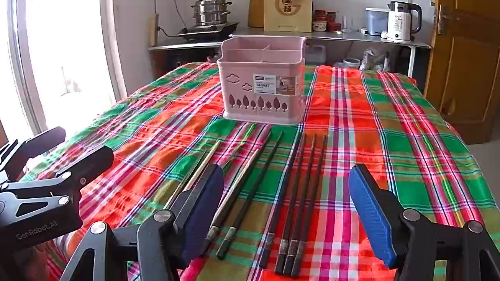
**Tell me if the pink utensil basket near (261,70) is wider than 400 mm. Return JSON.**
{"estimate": false}

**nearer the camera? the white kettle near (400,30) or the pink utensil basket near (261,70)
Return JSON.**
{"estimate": "pink utensil basket"}

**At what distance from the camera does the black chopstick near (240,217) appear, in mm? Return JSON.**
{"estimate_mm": 231}

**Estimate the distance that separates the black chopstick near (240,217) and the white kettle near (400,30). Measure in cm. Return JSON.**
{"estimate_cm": 130.6}

